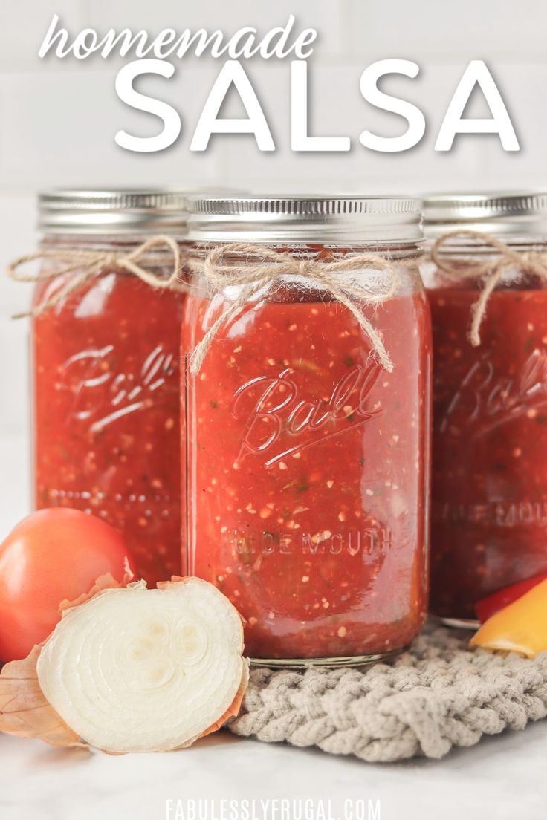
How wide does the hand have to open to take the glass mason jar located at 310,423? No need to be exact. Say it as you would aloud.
nine centimetres
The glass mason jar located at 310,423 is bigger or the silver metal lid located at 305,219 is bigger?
the glass mason jar
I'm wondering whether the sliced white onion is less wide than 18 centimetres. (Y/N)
Y
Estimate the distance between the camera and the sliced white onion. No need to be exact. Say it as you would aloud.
sixty-one centimetres
